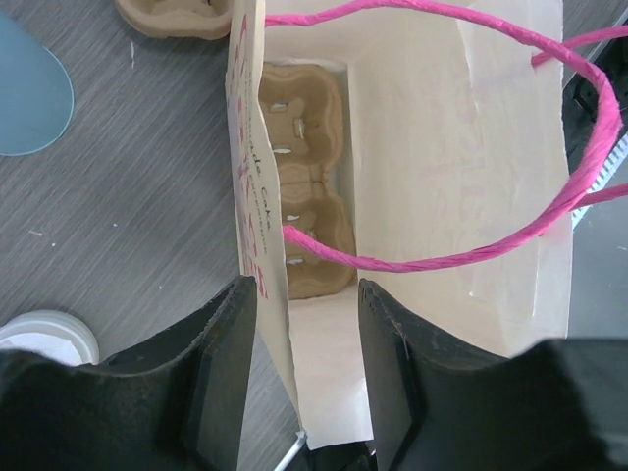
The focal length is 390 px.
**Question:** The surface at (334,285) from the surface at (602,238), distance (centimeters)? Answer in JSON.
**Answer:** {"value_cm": 38.2}

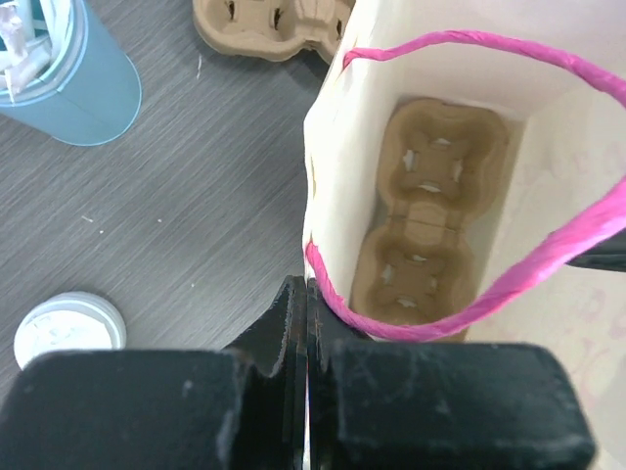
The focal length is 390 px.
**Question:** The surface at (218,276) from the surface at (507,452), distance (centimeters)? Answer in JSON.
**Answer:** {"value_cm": 38.6}

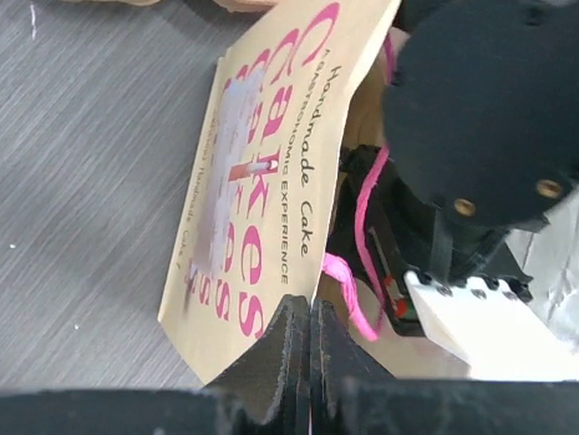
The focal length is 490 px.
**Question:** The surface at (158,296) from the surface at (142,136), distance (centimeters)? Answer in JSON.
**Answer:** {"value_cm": 12.3}

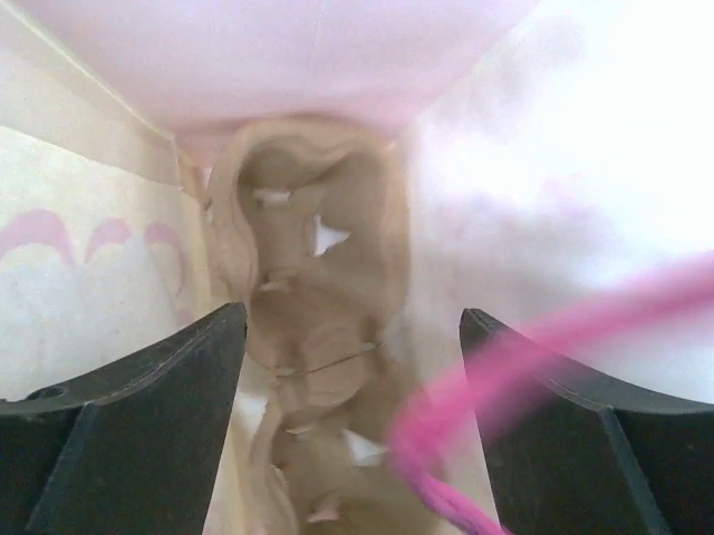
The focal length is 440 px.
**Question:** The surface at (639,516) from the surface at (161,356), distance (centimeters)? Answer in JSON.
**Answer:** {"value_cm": 9.3}

